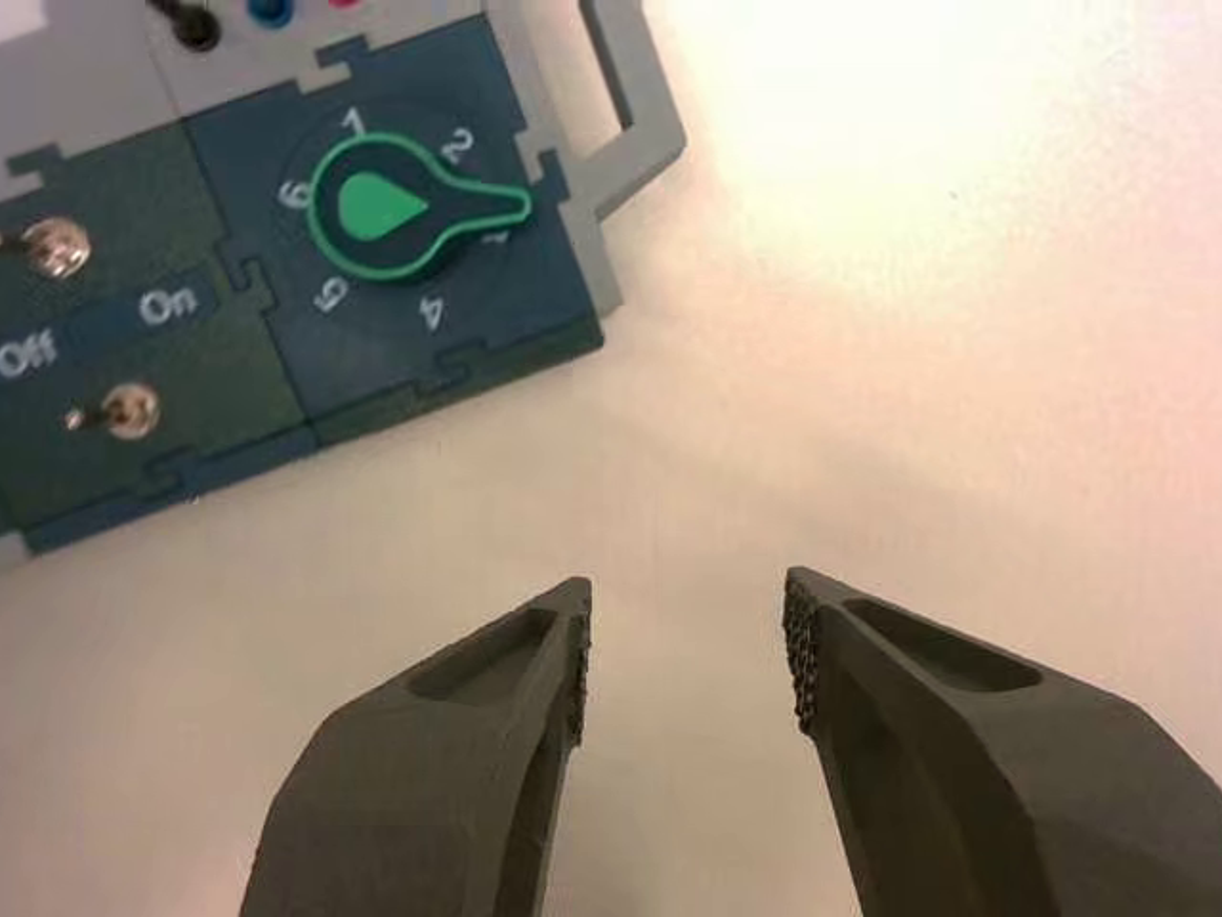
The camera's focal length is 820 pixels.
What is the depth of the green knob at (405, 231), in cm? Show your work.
Physical size ≈ 3.9 cm
Endpoints: (384, 281), (438, 159)
Apparent size = √((438 − 384)² + (281 − 159)²) = 133 px
Depth = focal length × physical size ÷ apparent size = 820 × 3.9 ÷ 133 = 24.0 cm
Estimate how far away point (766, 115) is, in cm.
34.4
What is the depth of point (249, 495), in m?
0.344
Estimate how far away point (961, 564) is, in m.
0.375
